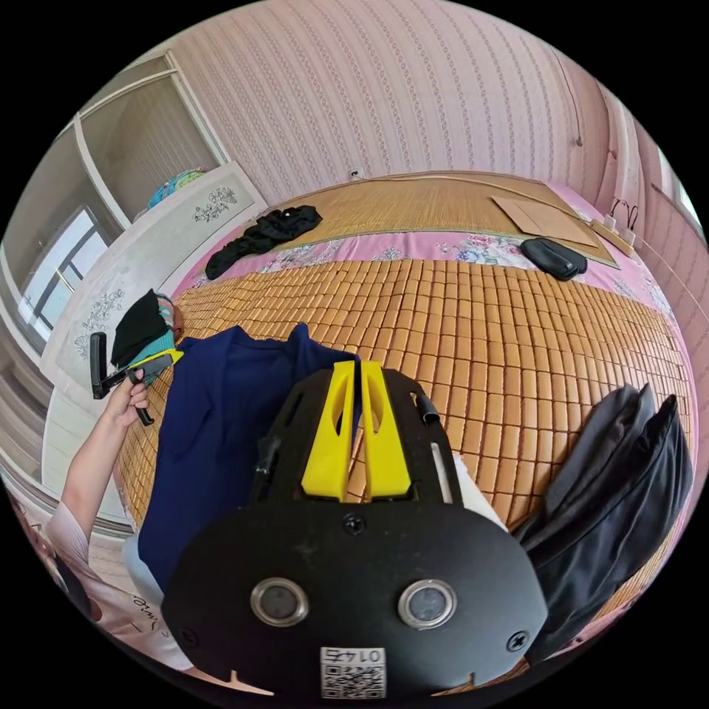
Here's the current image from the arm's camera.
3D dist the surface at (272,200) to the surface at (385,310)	172.6 cm
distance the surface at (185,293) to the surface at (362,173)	128.9 cm
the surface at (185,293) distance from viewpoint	84.2 cm
